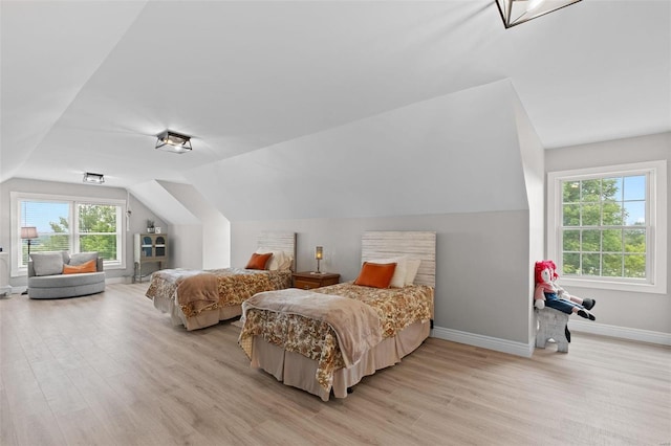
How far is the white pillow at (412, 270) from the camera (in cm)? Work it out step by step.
Endpoints: (414, 258), (411, 285)
Physical size ~ 34.3 cm
Size in the image = sqrt((414 - 411)**2 + (285 - 258)**2) = 27 px
Focal length ~ 320 px
Distance = focal length * physical size / size in the image = 320 * 34.3 / 27 = 406.5 cm
